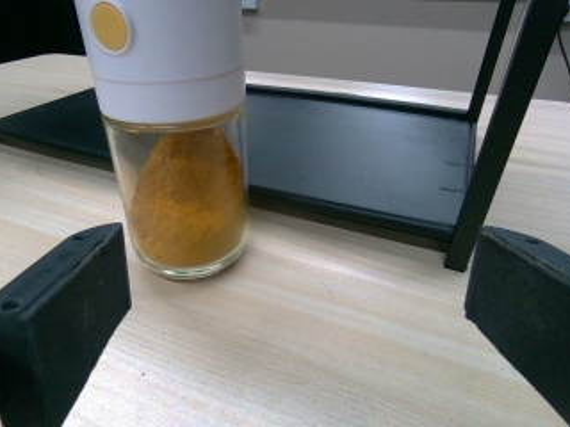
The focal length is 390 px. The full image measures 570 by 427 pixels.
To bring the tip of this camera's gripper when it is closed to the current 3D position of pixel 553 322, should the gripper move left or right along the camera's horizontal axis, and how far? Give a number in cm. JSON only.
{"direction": "right", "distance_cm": 5.0}

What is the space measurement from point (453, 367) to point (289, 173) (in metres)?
0.196

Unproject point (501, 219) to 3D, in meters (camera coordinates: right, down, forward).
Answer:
(0.170, 0.005, 0.315)

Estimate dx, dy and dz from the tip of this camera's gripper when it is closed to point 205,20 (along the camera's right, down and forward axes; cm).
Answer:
(-3.6, -9.0, 5.3)

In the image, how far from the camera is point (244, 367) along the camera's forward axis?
0.625ft

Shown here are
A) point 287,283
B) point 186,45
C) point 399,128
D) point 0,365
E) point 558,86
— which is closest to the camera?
point 0,365

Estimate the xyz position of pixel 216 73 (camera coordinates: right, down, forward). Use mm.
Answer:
(-33, -66, 181)

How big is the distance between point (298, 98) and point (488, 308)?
459 mm

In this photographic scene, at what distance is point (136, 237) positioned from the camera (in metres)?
0.232

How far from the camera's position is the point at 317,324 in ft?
0.704

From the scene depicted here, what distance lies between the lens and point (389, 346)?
20.5 centimetres

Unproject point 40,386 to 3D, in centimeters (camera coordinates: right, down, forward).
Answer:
(-4.0, 2.9, 6.1)

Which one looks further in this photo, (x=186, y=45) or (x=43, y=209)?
(x=43, y=209)

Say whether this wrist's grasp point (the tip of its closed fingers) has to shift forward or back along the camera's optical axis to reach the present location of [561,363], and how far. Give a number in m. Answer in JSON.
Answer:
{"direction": "back", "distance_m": 0.037}

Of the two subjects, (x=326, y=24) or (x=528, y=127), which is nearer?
(x=528, y=127)

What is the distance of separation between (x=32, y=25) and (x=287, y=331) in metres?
1.505

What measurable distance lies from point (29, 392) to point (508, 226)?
327 mm

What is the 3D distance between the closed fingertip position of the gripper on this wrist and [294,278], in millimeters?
137

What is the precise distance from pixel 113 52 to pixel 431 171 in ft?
0.907

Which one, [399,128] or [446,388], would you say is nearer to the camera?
[446,388]

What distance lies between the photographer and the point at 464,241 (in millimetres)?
248

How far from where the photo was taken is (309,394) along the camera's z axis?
0.181 m

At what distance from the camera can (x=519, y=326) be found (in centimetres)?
8.6

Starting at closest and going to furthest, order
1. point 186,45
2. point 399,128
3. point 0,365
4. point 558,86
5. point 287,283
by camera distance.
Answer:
1. point 0,365
2. point 186,45
3. point 287,283
4. point 399,128
5. point 558,86

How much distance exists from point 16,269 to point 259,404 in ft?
0.596

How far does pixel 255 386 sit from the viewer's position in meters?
0.182

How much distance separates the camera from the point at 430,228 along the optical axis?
0.265 meters
